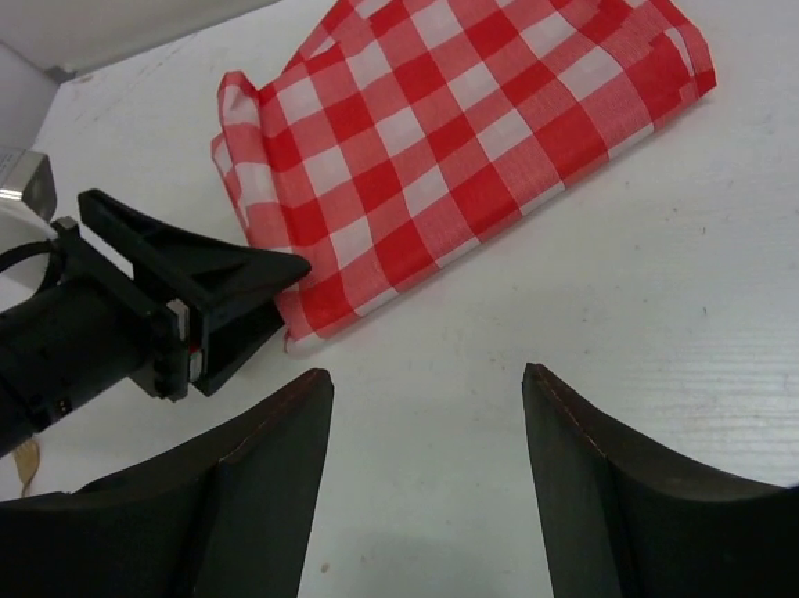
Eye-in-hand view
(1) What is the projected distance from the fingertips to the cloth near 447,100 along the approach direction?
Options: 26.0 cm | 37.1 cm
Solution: 26.0 cm
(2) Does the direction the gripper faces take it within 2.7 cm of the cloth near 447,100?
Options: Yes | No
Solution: No
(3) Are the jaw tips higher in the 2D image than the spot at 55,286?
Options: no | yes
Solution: no
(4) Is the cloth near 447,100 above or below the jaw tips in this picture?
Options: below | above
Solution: above
